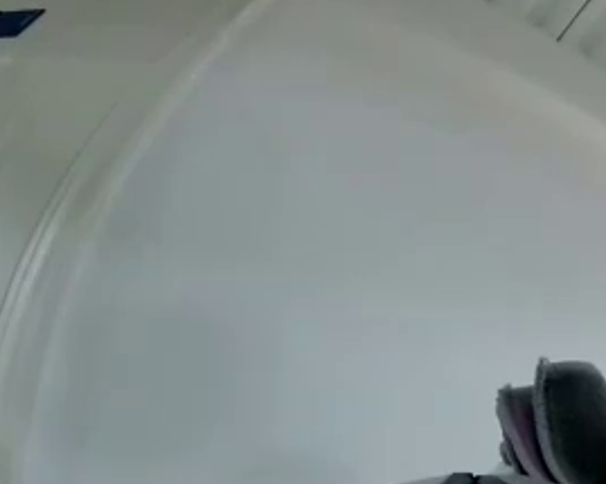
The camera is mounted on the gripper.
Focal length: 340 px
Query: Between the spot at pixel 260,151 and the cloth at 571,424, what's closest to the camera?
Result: The cloth at 571,424
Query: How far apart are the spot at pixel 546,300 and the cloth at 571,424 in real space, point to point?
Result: About 461 mm
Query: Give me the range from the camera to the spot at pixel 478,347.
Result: About 416 mm
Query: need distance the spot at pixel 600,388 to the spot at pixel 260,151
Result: About 558 mm
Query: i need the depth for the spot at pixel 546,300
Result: About 454 mm
